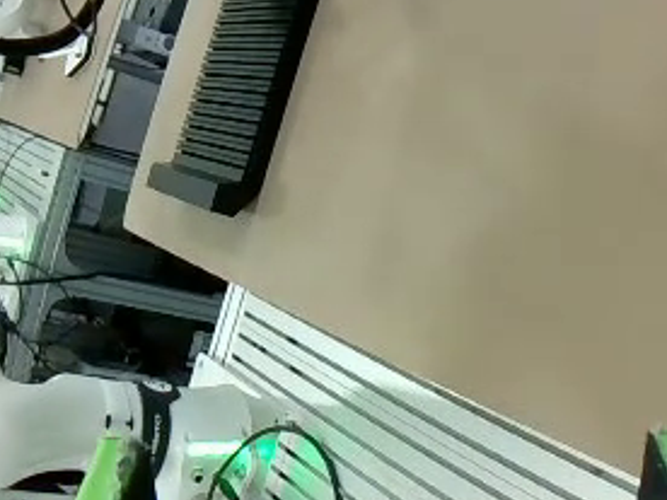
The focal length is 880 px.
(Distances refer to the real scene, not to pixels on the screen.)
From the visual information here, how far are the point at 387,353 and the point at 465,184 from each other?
14.5cm

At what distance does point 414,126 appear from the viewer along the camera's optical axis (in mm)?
708

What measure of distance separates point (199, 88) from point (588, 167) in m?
0.565

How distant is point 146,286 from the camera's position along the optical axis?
2168 millimetres

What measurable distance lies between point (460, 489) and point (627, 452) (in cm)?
32.0

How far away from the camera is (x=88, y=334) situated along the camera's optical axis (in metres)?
2.615

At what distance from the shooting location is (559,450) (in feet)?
2.315

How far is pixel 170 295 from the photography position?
2220 mm

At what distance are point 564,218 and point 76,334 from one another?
88.57 inches

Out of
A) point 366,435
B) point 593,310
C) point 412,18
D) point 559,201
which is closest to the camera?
point 593,310

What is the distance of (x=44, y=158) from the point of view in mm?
2056

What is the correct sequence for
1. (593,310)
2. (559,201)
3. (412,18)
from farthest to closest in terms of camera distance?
(412,18) → (559,201) → (593,310)

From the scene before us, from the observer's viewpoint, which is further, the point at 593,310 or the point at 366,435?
the point at 366,435

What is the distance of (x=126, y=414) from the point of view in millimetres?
964

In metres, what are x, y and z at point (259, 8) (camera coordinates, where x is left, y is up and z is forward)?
(0.082, 0.262, 0.919)

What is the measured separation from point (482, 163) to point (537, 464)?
0.273 metres

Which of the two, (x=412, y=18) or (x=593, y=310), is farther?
(x=412, y=18)

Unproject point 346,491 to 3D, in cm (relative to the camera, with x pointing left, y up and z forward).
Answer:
(-1.3, -25.9, 90.9)

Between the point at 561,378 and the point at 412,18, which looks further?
the point at 412,18

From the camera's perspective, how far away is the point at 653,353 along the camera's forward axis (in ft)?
1.590

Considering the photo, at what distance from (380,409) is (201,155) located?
33.6 cm

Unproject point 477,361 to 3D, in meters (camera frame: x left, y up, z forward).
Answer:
(-0.100, -0.078, 0.599)

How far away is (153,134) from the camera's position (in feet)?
3.598
